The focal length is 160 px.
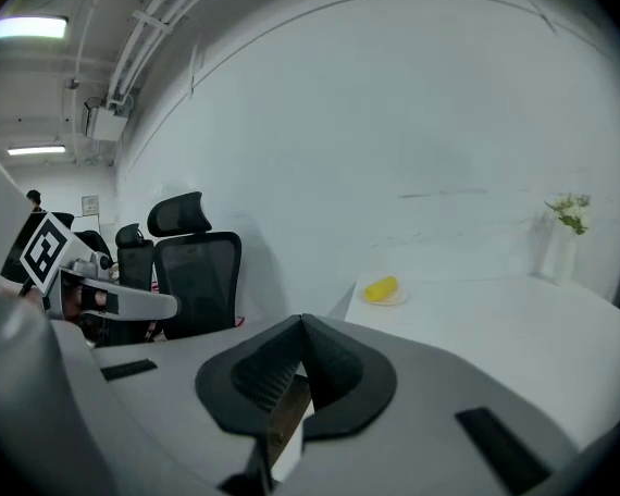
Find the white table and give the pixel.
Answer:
[496, 315]

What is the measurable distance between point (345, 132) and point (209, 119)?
871 millimetres

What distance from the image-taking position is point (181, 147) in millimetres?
895

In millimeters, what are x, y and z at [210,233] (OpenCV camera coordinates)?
(-467, -63, 692)

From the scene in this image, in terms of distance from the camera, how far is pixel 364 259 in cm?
62.5

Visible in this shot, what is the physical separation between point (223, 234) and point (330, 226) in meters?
0.47

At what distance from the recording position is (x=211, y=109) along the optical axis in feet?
2.34

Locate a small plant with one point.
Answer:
(568, 225)

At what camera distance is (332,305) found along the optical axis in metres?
0.73

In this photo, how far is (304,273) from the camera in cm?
74.4

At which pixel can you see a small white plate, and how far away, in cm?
(392,299), 49.4 cm

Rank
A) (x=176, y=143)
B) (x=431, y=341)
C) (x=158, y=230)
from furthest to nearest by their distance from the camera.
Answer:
(x=176, y=143) > (x=158, y=230) > (x=431, y=341)

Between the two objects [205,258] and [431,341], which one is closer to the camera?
[431,341]

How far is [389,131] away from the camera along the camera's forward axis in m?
0.47

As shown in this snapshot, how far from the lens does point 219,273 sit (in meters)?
0.68

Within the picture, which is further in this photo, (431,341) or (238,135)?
(238,135)

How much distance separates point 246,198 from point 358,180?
540mm

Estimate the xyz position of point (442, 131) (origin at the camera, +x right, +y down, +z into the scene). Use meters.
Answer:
(0.462, -0.389, 0.396)

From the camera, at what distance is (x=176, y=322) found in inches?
26.22

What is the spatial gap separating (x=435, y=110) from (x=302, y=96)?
1.723 feet
